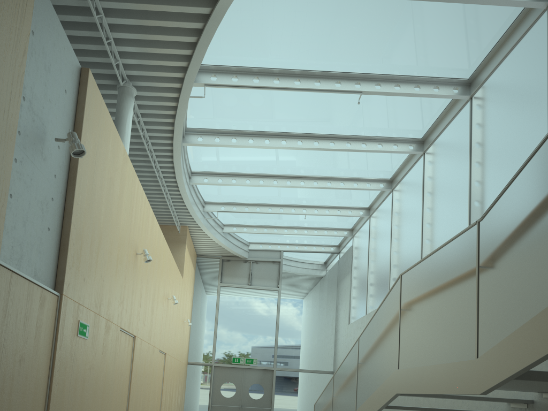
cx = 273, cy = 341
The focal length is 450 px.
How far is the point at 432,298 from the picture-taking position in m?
3.98

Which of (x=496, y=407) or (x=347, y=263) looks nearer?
(x=496, y=407)

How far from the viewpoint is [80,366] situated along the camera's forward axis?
438 cm

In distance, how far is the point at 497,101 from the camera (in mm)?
6090

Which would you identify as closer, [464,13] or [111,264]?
[111,264]

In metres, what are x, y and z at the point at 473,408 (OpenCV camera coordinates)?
(2.67, 0.90, 6.09)

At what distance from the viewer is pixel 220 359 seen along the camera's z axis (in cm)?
1456

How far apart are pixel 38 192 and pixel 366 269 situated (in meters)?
9.47

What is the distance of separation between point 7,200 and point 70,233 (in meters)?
1.08

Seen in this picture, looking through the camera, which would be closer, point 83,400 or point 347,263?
point 83,400

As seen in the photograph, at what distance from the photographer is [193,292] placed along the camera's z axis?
579 inches

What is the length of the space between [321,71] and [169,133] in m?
2.54

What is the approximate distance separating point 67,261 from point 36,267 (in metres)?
0.44

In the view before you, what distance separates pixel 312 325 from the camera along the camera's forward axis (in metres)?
15.0

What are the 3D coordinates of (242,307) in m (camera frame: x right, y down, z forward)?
(-1.02, -1.11, 14.81)

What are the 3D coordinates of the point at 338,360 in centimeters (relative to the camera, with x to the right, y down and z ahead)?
(202, 59, 1421)

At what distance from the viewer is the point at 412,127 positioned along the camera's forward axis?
26.4ft

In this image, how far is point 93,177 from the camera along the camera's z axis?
437 centimetres

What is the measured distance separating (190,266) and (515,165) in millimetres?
9411

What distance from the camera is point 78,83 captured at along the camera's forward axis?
13.2 feet

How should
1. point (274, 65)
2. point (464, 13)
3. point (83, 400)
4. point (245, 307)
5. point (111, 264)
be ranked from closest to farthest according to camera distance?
1. point (83, 400)
2. point (111, 264)
3. point (464, 13)
4. point (274, 65)
5. point (245, 307)

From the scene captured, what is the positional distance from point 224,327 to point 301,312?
2.55 metres

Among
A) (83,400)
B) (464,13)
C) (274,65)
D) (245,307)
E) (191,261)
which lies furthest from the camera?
(245,307)
